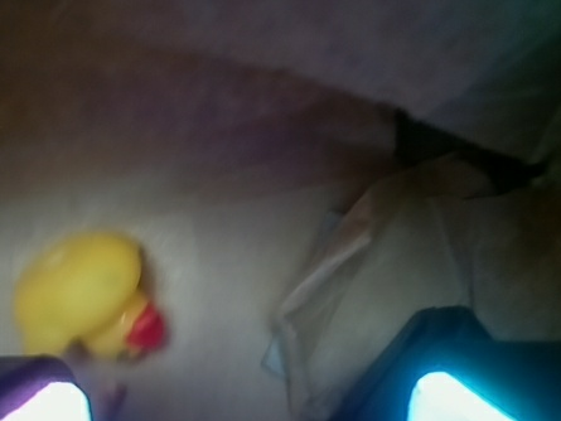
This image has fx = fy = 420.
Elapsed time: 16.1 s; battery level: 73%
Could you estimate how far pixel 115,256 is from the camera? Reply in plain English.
Relative to the camera, pixel 115,256 sits at a depth of 9.6 cm.
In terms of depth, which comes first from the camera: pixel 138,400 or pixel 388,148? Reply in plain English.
Looking at pixel 138,400 and pixel 388,148, the camera sits closer to pixel 138,400.
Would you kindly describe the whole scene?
This is a dim, blurry close-up in which a yellow toy with a red part lies on a pale surface at the left. Crumpled, light brownish material with a dark gap sits toward the right. Two dark gripper fingers with bright glowing patches reach in from the bottom edge.
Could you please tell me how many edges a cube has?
Twelve edges.
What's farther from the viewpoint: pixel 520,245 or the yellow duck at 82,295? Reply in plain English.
Given pixel 520,245 and the yellow duck at 82,295, the farther one from the lens is pixel 520,245.
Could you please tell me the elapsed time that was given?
16.1 s
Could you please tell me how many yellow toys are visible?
One yellow toy.
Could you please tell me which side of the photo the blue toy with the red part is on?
The toy with the red part is actually yellow, and it is on the left side.
